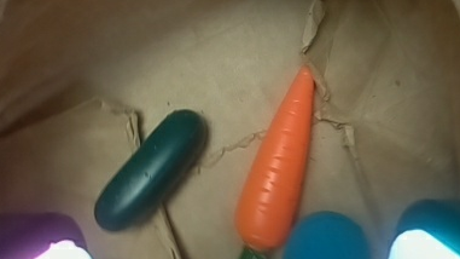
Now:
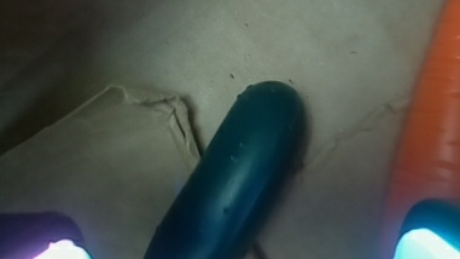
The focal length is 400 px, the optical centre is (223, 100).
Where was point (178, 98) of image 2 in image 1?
[133, 111]
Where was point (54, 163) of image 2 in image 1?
[53, 139]
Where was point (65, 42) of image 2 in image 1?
[73, 68]
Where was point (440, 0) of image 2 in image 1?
[295, 77]
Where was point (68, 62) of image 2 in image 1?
[72, 79]
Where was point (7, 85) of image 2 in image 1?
[34, 87]
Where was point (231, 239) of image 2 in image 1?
[147, 192]
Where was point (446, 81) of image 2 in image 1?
[282, 124]
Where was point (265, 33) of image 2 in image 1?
[192, 81]
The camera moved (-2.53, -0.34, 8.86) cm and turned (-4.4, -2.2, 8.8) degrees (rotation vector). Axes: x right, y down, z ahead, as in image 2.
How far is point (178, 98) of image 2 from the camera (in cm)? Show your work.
Match in image 1: (133, 111)
Lens distortion: small
Corrected for the turn = (133, 111) rotated by (4.4, 2.2, -8.8) degrees = (149, 93)
Disparity in x = 149 - 178 = -29 px
Pixels from centre = 149 - 223 = -74 px
Depth = (focal length * move right - pixels from centre * move ahead) / disparity = (400 * (-2.53) - (-74) * 8.86) / (-29) = (-1012 - (-655.64)) / (-29) = -356.36 / (-29) = 12.3 cm
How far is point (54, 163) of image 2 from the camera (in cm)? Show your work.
Match in image 1: (53, 139)
Lens distortion: small
Corrected for the turn = (53, 139) rotated by (4.4, 2.2, -8.8) degrees = (77, 132)
Disparity in y = 132 - 163 = -31 px
Pixels from centre = 132 - 100 = 32 px
Depth = (focal length * move down - pixels from centre * move ahead) / disparity = (400 * (-0.34) - 32 * 8.86) / (-31) = (-136 - 283.52) / (-31) = -419.52 / (-31) = 13.5 cm
